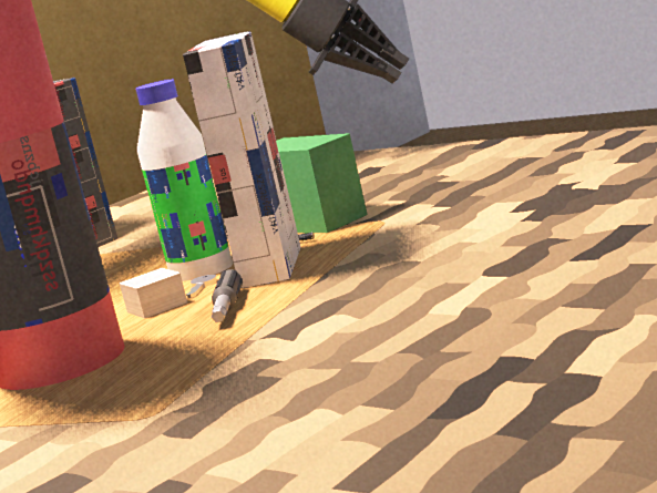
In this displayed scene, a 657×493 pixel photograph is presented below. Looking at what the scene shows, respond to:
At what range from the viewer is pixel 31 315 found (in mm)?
774

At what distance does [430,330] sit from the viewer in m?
0.73

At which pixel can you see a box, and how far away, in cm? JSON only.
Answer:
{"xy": [244, 158], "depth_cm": 88.6}

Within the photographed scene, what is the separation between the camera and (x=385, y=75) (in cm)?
124.0

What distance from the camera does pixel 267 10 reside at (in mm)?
1214

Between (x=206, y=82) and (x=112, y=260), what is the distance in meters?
0.28

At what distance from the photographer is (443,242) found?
36.08 inches

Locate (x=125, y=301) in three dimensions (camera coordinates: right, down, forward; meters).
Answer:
(-0.149, 0.041, 0.913)

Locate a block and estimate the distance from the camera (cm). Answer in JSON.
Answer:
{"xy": [153, 293], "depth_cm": 89.3}

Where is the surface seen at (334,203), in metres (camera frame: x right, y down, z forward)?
(0.005, -0.036, 1.029)

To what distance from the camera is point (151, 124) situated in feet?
3.12

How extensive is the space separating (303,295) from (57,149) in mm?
198

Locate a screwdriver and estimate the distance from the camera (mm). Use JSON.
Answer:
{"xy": [225, 294], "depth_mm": 854}

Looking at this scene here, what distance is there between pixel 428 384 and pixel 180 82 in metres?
1.57

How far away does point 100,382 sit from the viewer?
767 mm

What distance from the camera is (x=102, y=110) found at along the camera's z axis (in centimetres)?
201.3
